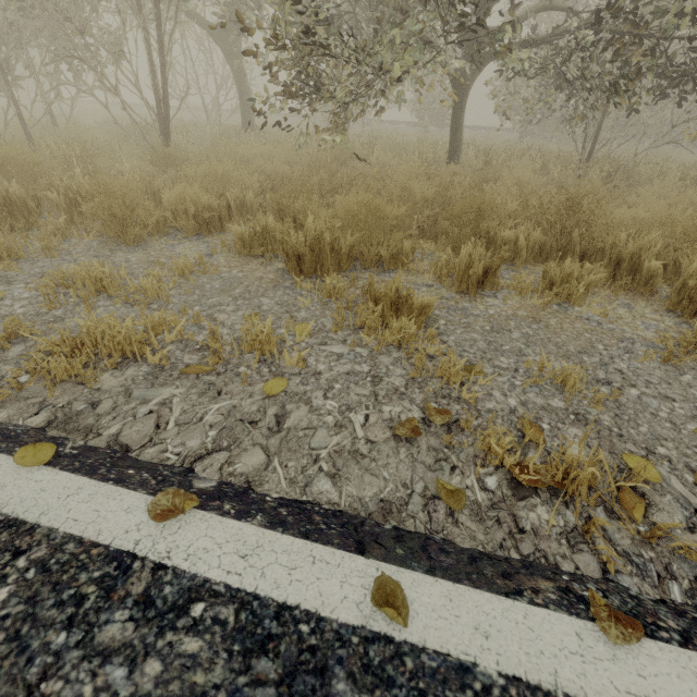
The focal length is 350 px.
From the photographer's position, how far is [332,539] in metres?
1.01

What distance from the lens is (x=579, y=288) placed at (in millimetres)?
2717

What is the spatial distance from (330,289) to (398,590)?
6.58ft

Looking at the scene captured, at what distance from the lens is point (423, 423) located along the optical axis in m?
1.59

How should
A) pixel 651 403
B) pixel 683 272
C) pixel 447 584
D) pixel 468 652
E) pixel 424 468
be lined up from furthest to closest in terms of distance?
pixel 683 272 > pixel 651 403 > pixel 424 468 > pixel 447 584 > pixel 468 652

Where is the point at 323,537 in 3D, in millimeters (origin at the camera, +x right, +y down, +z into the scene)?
(-71, 551, 1017)

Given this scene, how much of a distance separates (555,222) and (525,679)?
3.89 m

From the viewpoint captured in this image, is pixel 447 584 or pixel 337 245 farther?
pixel 337 245

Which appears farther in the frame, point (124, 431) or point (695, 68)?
point (695, 68)

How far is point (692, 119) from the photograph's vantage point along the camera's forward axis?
6.20m

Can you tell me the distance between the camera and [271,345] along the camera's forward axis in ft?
6.44

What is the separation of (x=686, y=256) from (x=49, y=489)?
15.8 feet

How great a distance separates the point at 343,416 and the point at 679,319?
2757 mm

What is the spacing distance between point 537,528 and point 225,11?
32.1ft

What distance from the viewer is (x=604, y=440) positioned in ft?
5.15

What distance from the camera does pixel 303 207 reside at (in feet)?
11.5

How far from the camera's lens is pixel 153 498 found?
1077 millimetres

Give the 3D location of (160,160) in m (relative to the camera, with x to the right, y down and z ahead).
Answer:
(-3.08, -3.08, 5.72)

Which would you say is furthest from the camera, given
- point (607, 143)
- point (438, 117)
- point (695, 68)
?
point (438, 117)

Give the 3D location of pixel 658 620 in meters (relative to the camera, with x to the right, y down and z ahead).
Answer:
(0.81, 0.71, 0.91)

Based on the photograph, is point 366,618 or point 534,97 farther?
point 534,97

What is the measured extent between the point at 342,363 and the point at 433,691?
4.55 ft

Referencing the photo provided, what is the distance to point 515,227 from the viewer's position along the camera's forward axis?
158 inches
